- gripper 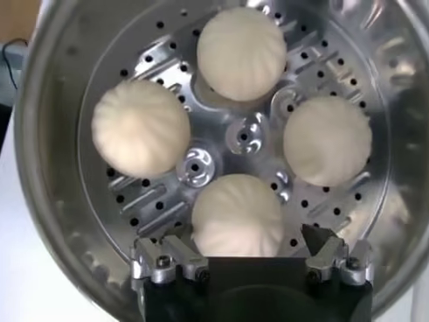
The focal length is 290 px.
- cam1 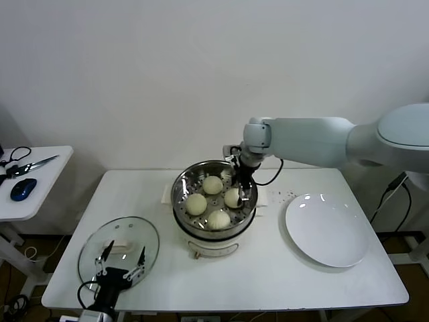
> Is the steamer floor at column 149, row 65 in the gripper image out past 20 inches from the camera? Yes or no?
No.
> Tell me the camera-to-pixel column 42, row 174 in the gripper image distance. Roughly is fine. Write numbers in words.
Seven inches.
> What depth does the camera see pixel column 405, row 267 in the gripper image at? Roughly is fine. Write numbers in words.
Seven inches.
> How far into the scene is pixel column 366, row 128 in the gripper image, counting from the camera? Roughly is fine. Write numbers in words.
Nine inches.
